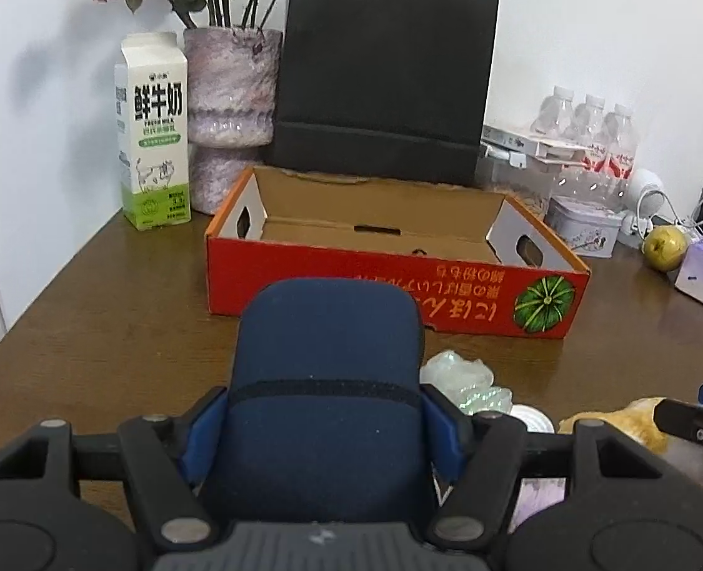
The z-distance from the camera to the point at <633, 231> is 699 mm.
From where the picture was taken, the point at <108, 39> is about 550 mm away.
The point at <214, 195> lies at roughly 565 mm from the camera.
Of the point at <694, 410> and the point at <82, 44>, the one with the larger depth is the point at <82, 44>.
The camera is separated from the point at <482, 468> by 79 mm.
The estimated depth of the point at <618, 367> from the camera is 375 mm.
